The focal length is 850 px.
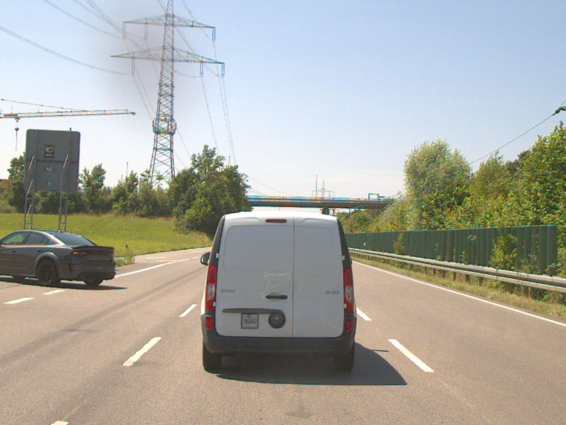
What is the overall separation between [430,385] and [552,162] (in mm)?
20593

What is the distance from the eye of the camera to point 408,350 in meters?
11.6

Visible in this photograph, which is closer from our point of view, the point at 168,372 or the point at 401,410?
the point at 401,410

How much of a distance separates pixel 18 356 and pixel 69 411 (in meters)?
3.68

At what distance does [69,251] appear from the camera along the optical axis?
23129mm

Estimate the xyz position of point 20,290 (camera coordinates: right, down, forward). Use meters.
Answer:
(-6.61, 1.88, 21.58)

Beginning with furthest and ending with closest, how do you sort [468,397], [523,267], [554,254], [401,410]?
[523,267], [554,254], [468,397], [401,410]

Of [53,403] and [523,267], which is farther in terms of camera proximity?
[523,267]

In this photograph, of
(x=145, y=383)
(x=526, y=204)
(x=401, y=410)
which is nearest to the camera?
(x=401, y=410)

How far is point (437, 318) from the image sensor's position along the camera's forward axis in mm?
16545

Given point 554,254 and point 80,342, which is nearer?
point 80,342

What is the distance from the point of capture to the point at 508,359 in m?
10.8

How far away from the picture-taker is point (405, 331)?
46.0 ft

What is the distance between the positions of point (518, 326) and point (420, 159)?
124 ft

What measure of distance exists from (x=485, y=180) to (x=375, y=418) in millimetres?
37031

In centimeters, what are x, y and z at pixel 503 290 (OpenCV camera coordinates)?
(638, 214, 2446)

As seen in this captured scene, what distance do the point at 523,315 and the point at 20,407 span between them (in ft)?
41.0

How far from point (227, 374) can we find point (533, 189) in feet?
73.1

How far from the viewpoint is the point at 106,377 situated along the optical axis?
9077 mm

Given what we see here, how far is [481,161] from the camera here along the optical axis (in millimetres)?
43311

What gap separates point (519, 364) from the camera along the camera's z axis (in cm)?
1036

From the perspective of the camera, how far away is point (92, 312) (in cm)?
1657

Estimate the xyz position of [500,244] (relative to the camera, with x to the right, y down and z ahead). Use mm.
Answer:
(6613, 913, 25790)
